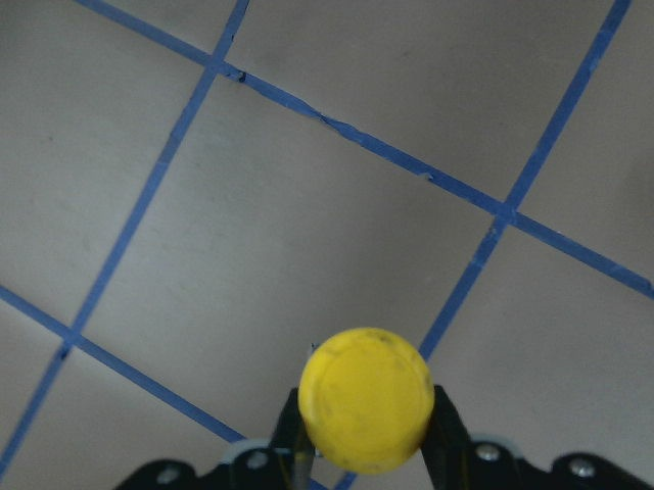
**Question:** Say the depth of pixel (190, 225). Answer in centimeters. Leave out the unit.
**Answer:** 35.6

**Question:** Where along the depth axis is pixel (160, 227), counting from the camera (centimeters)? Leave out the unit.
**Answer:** 35.9

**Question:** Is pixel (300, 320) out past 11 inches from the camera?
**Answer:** yes

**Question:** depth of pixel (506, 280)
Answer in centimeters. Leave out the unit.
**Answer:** 32.4

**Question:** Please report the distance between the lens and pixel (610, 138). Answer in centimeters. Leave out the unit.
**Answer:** 31.3

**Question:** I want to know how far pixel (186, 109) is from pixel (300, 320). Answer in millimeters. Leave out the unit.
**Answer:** 179

